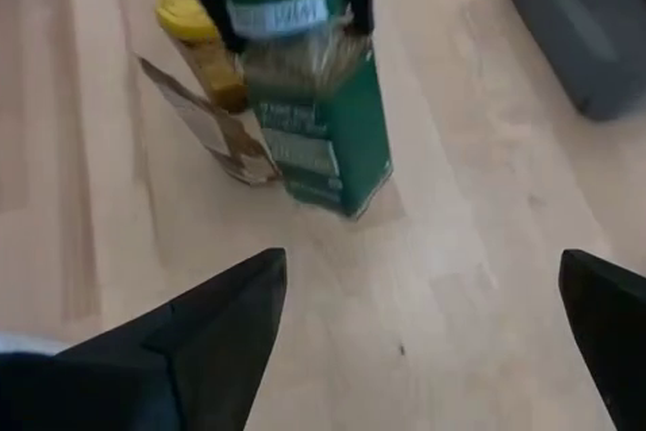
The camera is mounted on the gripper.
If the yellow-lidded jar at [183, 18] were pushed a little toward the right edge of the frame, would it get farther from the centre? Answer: no
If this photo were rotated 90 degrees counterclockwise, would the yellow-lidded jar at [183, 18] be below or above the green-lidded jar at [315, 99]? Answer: below
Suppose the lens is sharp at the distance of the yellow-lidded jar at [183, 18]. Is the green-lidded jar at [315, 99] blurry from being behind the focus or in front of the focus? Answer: in front of the focus
